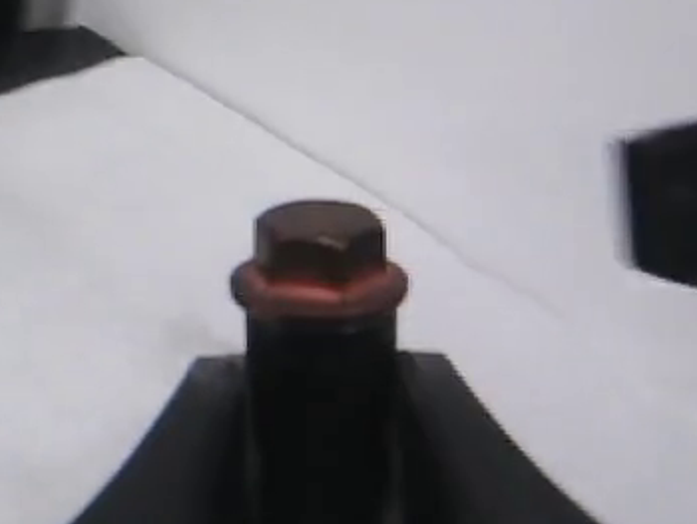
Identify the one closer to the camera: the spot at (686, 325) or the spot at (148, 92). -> the spot at (686, 325)
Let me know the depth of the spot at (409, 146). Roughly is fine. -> 599 mm
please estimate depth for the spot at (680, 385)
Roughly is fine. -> 568 mm
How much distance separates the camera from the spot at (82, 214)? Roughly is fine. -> 532 mm
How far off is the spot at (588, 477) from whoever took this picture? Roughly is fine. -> 510 mm
